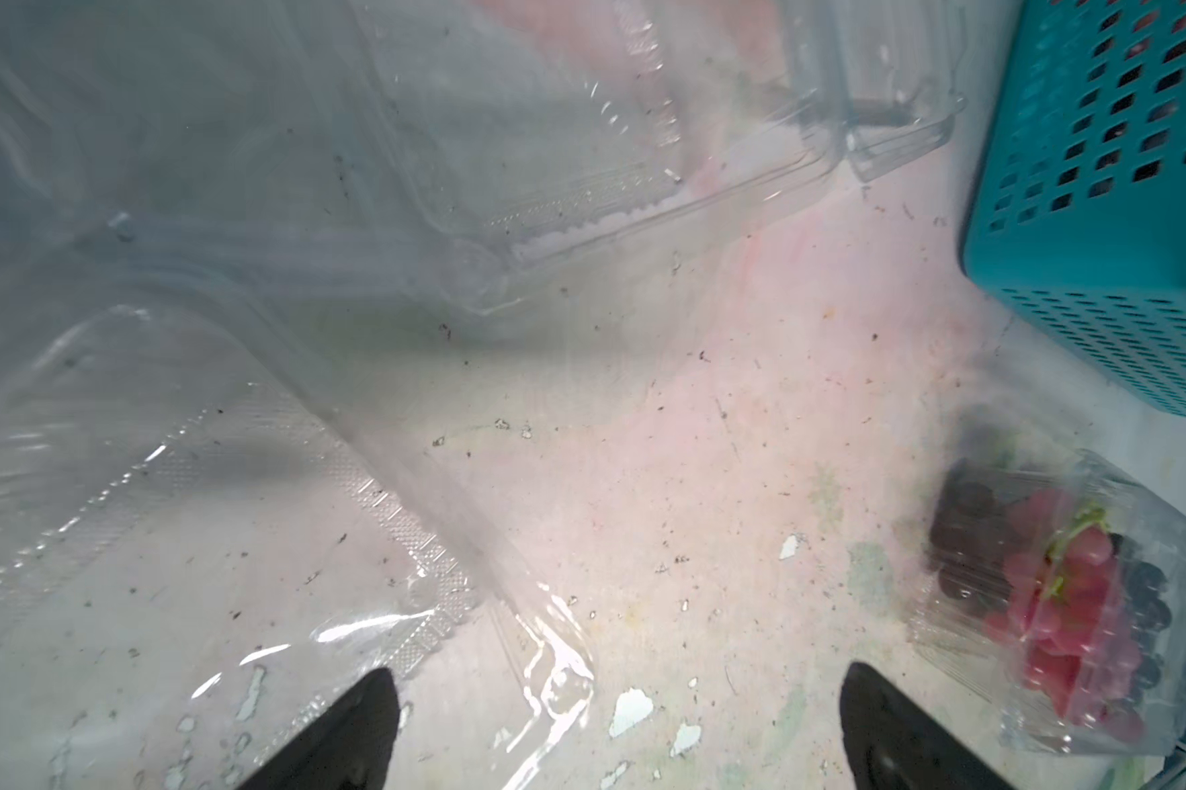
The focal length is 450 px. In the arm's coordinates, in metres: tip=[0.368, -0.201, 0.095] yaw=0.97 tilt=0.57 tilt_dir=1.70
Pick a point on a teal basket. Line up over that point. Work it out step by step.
Teal basket: pixel (1123, 228)
Going straight down, the gripper lands at: (527, 539)
Offset right in the picture ≈ 0.220 m
Offset up in the picture ≈ 0.109 m
Picture right, in the arm's axes = (cos(yaw), sin(yaw)) = (cos(0.97), sin(0.97)) = (0.565, 0.825)
Picture up, in the arm's axes = (-sin(yaw), cos(yaw)) = (-0.825, 0.565)
Move = offset right × picture right + offset up × picture up = 0.220 × (0.565, 0.825) + 0.109 × (-0.825, 0.565) = (0.034, 0.243) m
Target = tip + move = (0.368, -0.201) + (0.034, 0.243) = (0.402, 0.042) m
Length of the move = √(0.034² + 0.243²) = 0.245 m
Lined up before the move (within 0.02 m)? 0.245 ≥ 0.02, so no
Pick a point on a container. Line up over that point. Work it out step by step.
Container: pixel (1074, 595)
Going straight down, the gripper lands at: (527, 539)
Offset right in the picture ≈ 0.256 m
Offset up in the picture ≈ -0.046 m
Picture right, in the arm's axes = (cos(yaw), sin(yaw)) = (cos(0.97), sin(0.97)) = (0.565, 0.825)
Picture up, in the arm's axes = (-sin(yaw), cos(yaw)) = (-0.825, 0.565)
Move = offset right × picture right + offset up × picture up = 0.256 × (0.565, 0.825) + (-0.046) × (-0.825, 0.565) = (0.183, 0.185) m
Target = tip + move = (0.368, -0.201) + (0.183, 0.185) = (0.551, -0.016) m
Length of the move = √(0.183² + 0.185²) = 0.260 m
Lined up before the move (within 0.02 m)? 0.260 ≥ 0.02, so no
